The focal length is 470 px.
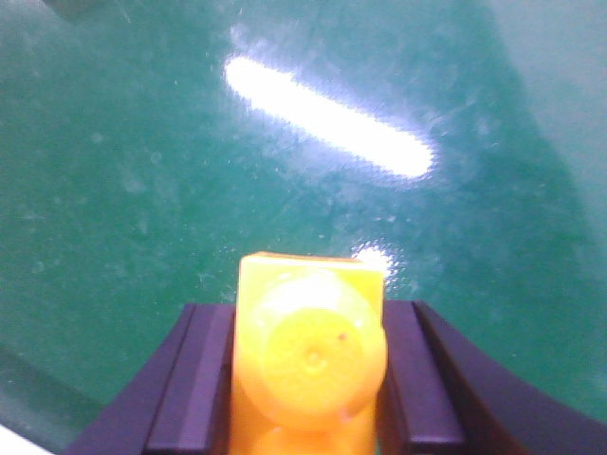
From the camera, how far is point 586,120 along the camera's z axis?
0.375 meters

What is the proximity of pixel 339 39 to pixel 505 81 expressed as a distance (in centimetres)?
13.7

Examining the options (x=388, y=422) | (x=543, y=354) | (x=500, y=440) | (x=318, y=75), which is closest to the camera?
(x=500, y=440)

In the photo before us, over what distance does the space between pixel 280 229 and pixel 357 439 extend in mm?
221

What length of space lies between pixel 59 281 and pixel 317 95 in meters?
0.214

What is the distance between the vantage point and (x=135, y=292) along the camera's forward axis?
0.285 meters

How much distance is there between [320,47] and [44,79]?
200 mm

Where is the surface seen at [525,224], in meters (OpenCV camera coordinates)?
(0.158, 0.009, 0.334)

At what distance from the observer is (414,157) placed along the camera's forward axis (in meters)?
0.344

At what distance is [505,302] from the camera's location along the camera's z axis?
311 mm

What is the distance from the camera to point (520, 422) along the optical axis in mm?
68

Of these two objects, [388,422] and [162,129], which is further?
[162,129]

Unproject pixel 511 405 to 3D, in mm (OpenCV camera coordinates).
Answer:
(32, 30, 73)

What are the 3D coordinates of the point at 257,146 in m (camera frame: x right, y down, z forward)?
(-0.031, -0.046, 0.332)

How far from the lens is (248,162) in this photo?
1.071 feet

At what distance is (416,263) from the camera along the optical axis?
31.4 cm

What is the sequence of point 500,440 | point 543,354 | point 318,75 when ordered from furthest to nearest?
point 318,75 → point 543,354 → point 500,440

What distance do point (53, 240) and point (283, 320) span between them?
0.248 m

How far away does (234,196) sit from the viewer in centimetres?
31.6

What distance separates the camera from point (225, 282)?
0.295 m

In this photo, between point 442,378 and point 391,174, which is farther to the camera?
point 391,174

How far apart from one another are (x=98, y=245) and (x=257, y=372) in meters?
0.232
